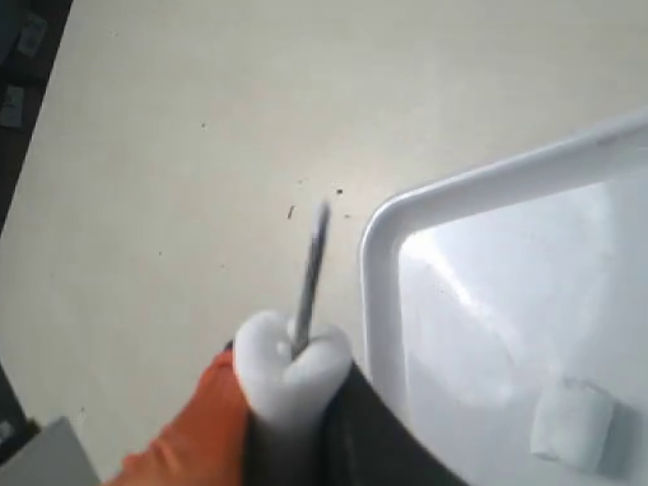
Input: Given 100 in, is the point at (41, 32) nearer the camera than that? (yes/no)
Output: Yes.
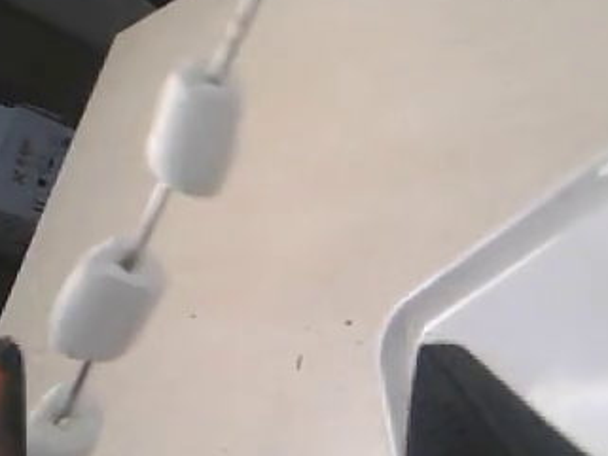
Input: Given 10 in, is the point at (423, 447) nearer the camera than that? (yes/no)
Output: Yes.
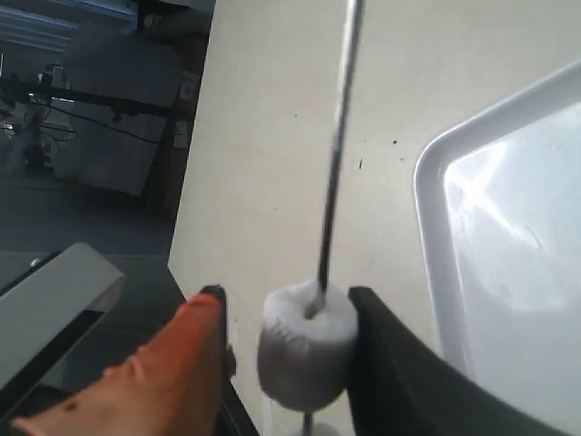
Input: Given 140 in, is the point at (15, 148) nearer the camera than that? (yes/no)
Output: Yes.
